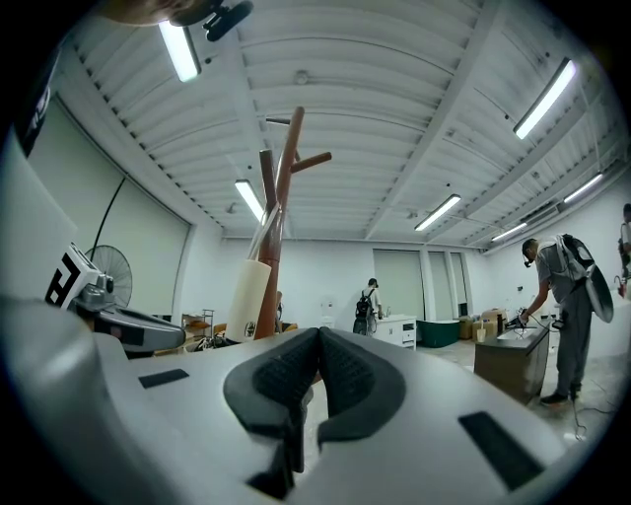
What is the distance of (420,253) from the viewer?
4.83 m

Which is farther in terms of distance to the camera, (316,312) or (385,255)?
(385,255)

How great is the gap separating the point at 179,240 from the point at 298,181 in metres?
3.54

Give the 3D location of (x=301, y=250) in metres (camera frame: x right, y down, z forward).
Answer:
(-0.506, -0.123, 4.734)

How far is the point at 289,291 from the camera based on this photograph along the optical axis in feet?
14.28

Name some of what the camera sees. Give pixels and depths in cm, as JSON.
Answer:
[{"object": "handle", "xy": [257, 242], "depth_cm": 23.3}]

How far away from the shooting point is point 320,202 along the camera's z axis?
3394 millimetres

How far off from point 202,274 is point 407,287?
21.537 feet

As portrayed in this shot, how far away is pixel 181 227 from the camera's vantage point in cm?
324.0

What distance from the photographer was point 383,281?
4.60 metres

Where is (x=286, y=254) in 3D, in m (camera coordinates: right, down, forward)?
(-0.972, 0.035, 4.676)

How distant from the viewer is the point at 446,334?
322.7 centimetres

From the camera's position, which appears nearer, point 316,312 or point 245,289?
point 245,289

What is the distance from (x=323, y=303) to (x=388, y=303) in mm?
2132

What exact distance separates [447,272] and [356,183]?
16.626 feet

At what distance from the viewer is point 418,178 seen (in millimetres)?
2352

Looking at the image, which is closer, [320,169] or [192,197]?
[320,169]

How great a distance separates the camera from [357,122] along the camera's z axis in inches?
63.14
